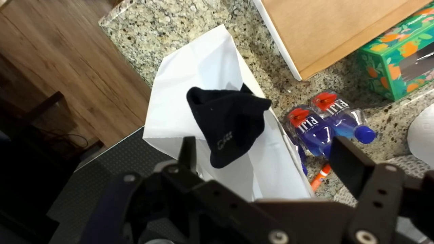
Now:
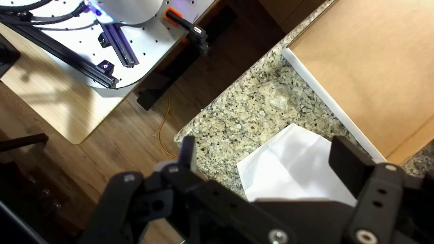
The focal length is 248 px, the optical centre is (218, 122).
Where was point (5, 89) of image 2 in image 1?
out of view
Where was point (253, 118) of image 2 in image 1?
[184, 12]
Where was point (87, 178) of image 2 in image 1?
[27, 62]
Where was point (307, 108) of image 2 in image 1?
[239, 11]
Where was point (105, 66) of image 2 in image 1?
out of view
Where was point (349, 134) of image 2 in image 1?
[274, 44]
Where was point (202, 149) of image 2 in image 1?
[128, 38]
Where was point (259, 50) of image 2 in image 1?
out of view
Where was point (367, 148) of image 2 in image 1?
[286, 60]
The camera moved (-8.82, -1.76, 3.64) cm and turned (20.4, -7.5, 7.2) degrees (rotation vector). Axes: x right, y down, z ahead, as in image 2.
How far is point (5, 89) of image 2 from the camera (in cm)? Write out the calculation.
In image 1: out of view, so can't triangulate
Depth ≈ 134.1 cm
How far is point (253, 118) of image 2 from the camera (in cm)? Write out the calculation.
In image 1: (184, 12)
Lens distortion: small
With the camera's turn undone = (184, 12) rotated by (-20.4, 7.5, -7.2) degrees = (211, 110)
Disparity in x = 211 - 253 = -42 px
Pixels from centre = 211 - 218 = -7 px
Depth = (focal length * move right - pixels from centre * move ahead) / disparity = (248 * (-8.82) - (-7) * 3.64) / (-42) = (-2187.36 - (-25.48)) / (-42) = -2161.88 / (-42) = 51.5 cm
